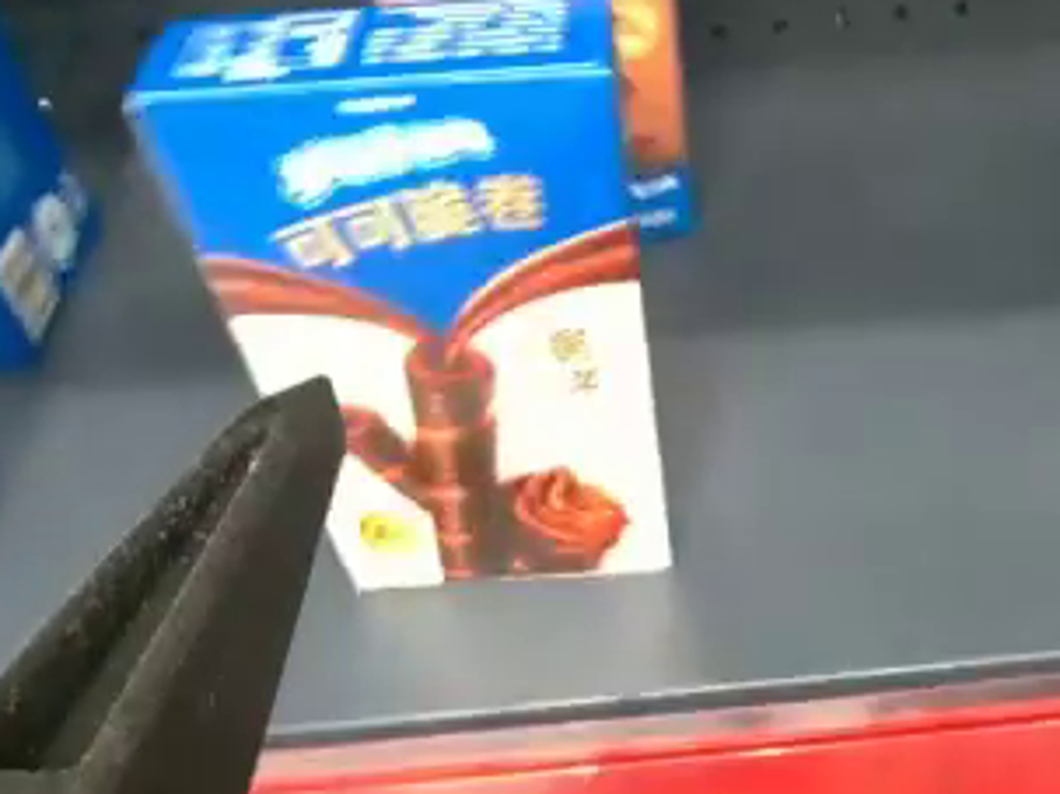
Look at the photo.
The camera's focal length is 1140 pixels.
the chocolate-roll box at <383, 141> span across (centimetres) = 8.0
